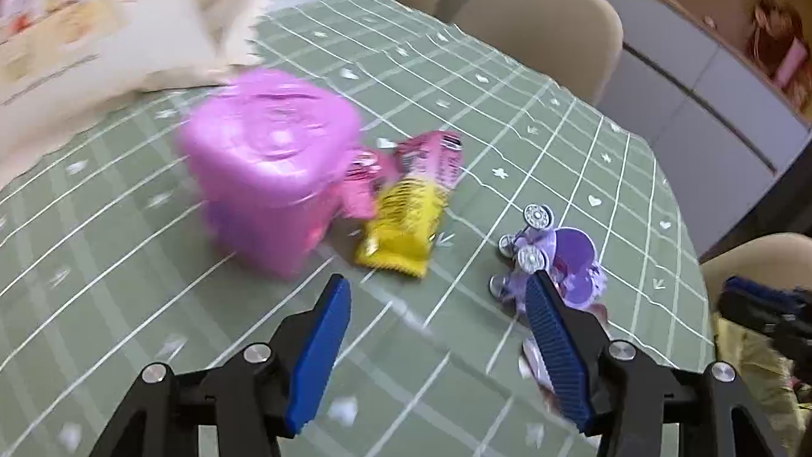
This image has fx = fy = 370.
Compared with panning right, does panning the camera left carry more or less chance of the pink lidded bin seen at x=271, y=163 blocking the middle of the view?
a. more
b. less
a

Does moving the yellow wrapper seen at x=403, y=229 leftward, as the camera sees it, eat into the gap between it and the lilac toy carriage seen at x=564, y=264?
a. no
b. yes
a

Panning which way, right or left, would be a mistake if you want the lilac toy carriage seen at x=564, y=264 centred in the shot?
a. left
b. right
a

